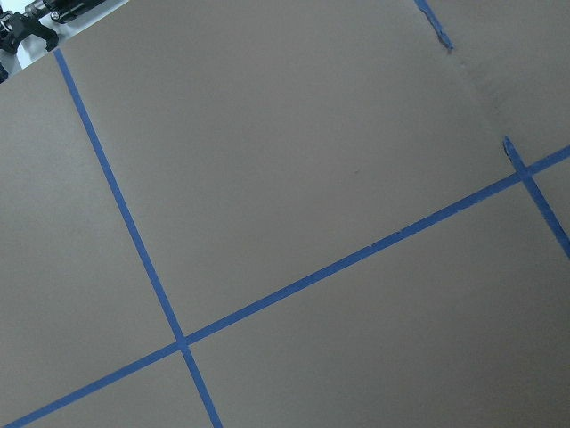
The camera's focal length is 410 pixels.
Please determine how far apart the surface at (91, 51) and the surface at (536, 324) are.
58.5 centimetres
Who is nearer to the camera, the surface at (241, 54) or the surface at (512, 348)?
the surface at (512, 348)
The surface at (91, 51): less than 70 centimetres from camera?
yes
